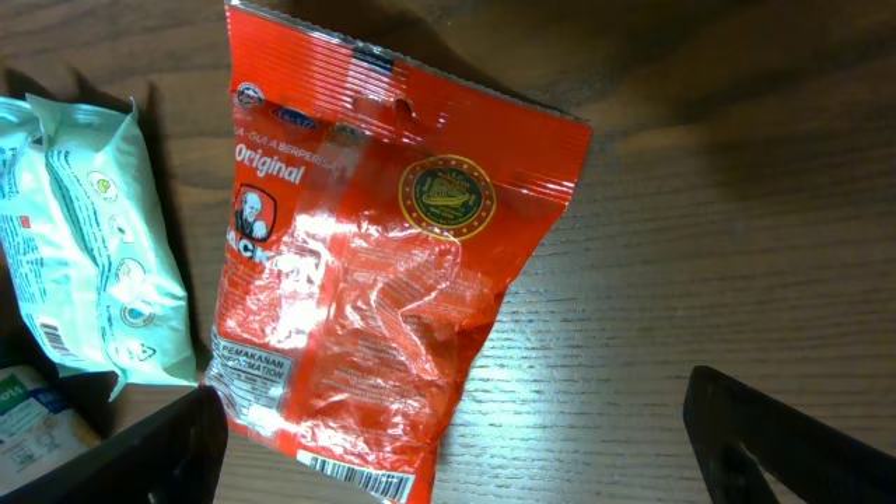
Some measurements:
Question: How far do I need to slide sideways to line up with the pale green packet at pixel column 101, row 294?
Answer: 145 millimetres left

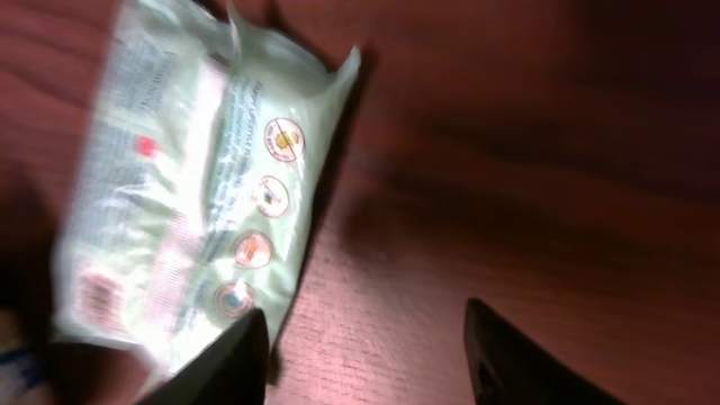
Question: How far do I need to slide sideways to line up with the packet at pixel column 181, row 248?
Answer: 56 millimetres left

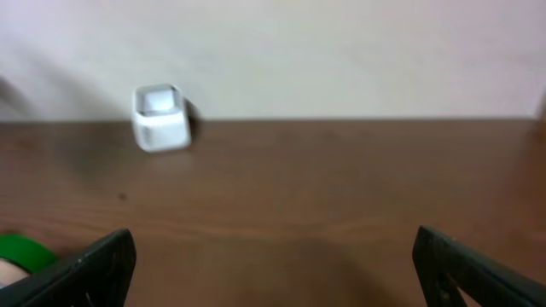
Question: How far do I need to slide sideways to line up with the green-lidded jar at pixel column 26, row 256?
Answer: 211 millimetres left

